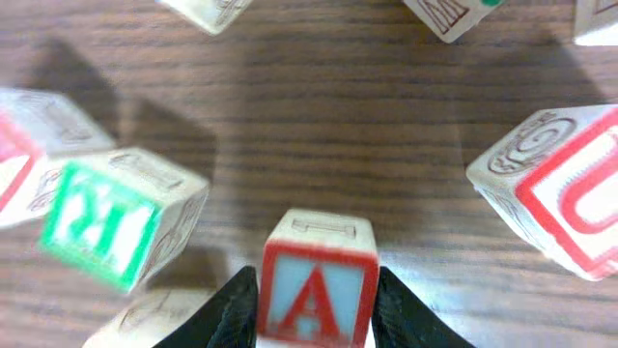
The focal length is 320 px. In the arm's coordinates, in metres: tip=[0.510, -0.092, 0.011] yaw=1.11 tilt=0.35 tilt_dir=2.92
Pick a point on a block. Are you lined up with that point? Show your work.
Block: pixel (321, 251)
Spot straight below the gripper: (308, 285)
Error right in the picture ≈ 0.005 m
Error up in the picture ≈ 0.017 m
Picture right, in the arm's axes = (cos(yaw), sin(yaw)) = (cos(1.11), sin(1.11)) = (0.445, 0.896)
Picture up, in the arm's axes = (-sin(yaw), cos(yaw)) = (-0.896, 0.445)
Move = error right × picture right + error up × picture up = 0.005 × (0.445, 0.896) + 0.017 × (-0.896, 0.445) = (-0.013, 0.012) m
New position = tip + move = (0.510, -0.092) + (-0.013, 0.012) = (0.497, -0.080) m
Length of the move = √((-0.013)² + 0.012²) = 0.018 m
Lined up (within 0.02 m)? 0.018 < 0.02, so yes
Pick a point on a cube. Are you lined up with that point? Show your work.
Cube: pixel (129, 201)
Spot straight below the gripper: (308, 285)
Error right in the picture ≈ -0.046 m
Error up in the picture ≈ 0.027 m
Picture right, in the arm's axes = (cos(yaw), sin(yaw)) = (cos(1.11), sin(1.11)) = (0.445, 0.896)
Picture up, in the arm's axes = (-sin(yaw), cos(yaw)) = (-0.896, 0.445)
Move = error right × picture right + error up × picture up = -0.046 × (0.445, 0.896) + 0.027 × (-0.896, 0.445) = (-0.045, -0.029) m
New position = tip + move = (0.510, -0.092) + (-0.045, -0.029) = (0.465, -0.121) m
Length of the move = √((-0.045)² + (-0.029)²) = 0.054 m
Lined up (within 0.02 m)? 0.054 ≥ 0.02, so no
